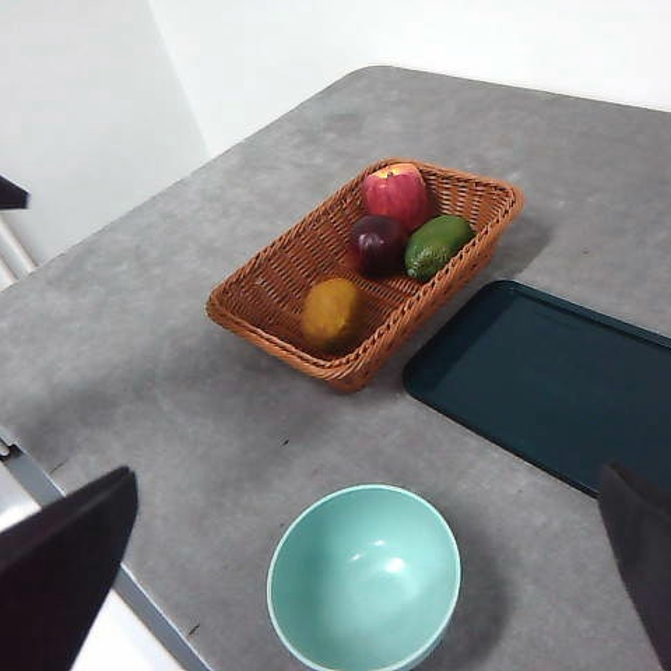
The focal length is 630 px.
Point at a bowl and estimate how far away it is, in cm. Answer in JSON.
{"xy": [362, 582], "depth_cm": 42.8}
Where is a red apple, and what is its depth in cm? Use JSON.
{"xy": [394, 192], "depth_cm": 64.3}
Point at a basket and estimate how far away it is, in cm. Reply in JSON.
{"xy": [273, 301], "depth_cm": 64.1}
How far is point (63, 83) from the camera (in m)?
1.237
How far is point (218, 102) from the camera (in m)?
1.387
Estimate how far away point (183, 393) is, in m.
0.603
